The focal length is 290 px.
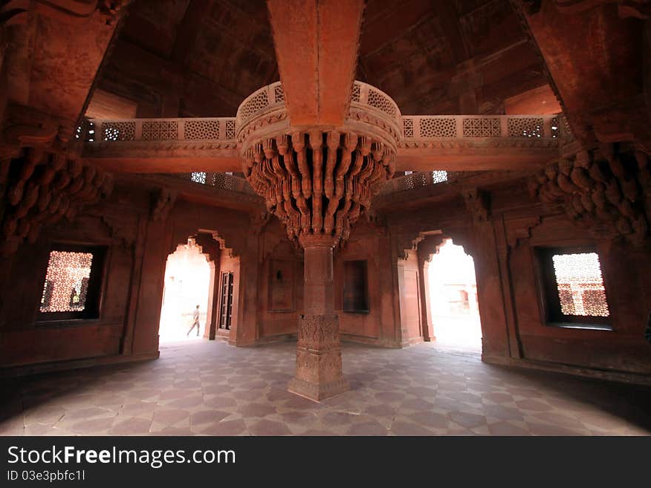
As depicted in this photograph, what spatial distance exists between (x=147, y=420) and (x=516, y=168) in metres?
7.69

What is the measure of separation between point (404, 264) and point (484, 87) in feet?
17.9

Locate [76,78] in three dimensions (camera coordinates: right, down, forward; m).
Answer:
(-3.25, -2.16, 3.76)

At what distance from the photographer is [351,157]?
14.7 feet

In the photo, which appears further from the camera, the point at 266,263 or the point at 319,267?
the point at 266,263

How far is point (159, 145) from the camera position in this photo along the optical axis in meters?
5.43

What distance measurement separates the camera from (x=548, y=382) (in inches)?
207

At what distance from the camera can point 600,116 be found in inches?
153

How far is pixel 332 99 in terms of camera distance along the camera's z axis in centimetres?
324

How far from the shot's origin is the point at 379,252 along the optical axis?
962 centimetres

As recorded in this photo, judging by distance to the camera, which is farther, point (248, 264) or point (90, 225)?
point (248, 264)

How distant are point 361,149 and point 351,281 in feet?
22.8

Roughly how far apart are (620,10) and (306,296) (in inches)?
187

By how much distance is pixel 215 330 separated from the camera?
10.3 m

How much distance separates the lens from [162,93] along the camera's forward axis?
8003mm

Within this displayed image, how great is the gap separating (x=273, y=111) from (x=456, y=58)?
22.5ft

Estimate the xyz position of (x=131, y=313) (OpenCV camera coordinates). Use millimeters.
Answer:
(-4832, 1736, 7172)

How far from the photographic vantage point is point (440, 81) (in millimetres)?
8718

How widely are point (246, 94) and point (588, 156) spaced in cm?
941
